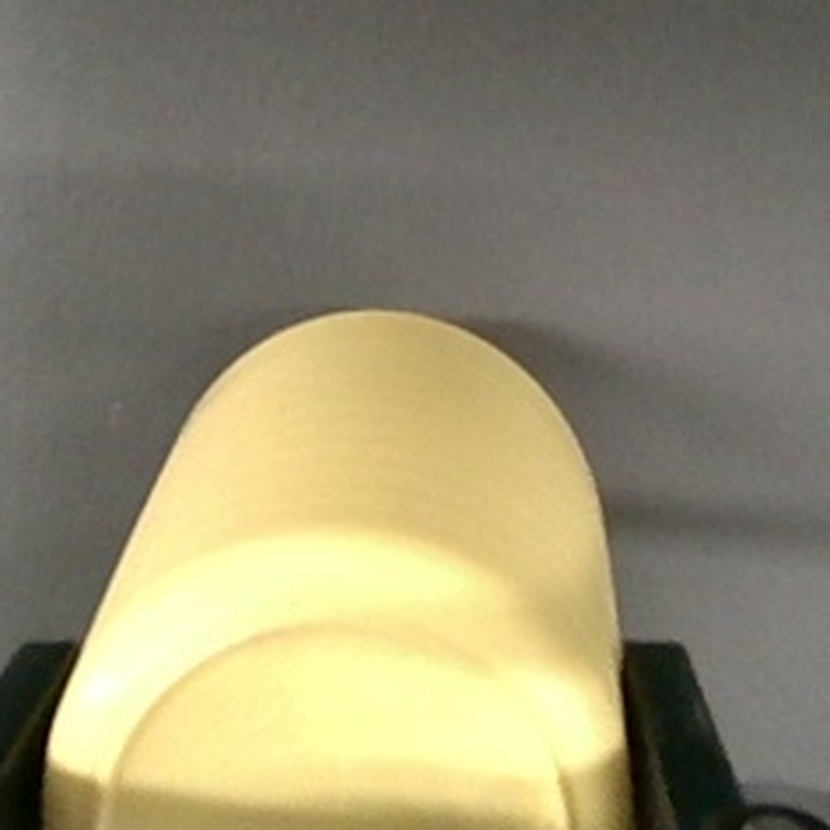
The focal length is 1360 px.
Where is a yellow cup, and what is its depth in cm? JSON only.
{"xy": [337, 765], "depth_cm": 12.1}
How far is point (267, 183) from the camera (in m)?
0.230
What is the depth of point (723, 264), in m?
0.227
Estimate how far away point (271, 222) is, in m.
0.230
